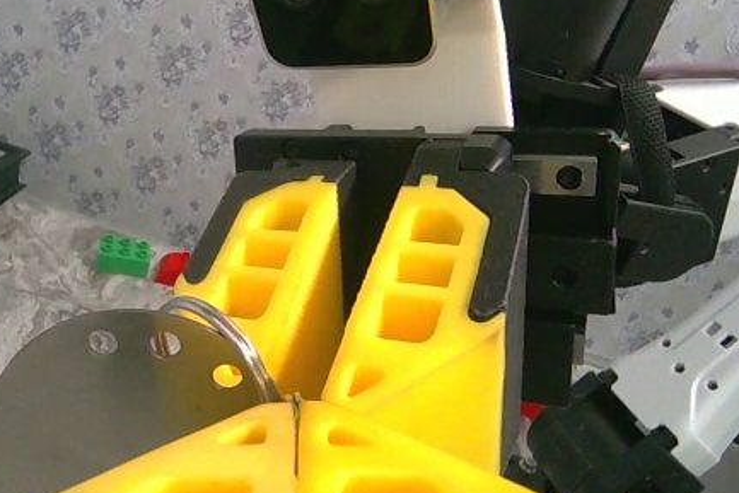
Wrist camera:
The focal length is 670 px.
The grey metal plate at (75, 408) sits 3.3 centimeters from the gripper's fingertips.
